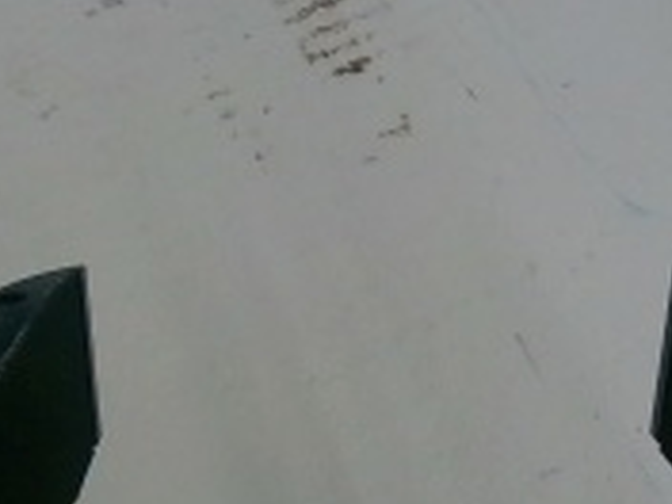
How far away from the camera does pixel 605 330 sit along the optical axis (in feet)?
0.940

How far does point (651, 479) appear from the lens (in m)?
0.263

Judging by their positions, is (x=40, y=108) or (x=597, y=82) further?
(x=597, y=82)

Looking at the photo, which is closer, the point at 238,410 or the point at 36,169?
the point at 238,410

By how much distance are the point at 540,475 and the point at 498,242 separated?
0.082m

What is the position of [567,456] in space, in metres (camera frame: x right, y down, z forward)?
(0.072, 0.064, 0.264)

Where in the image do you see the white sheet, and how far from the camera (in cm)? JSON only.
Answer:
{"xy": [437, 192], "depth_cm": 30.7}

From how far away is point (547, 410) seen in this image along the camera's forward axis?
27.1 centimetres

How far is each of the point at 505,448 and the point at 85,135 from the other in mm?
186

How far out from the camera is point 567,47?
13.54 inches

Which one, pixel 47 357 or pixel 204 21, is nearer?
pixel 47 357

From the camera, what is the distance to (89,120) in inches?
12.19

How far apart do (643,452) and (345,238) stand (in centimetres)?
11.9

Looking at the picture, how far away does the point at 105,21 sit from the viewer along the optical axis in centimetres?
33.2

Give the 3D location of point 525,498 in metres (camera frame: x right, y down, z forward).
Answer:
(0.058, 0.076, 0.257)

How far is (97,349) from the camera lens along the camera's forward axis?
0.880 feet

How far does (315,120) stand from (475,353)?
107mm

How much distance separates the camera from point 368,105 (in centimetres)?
32.3
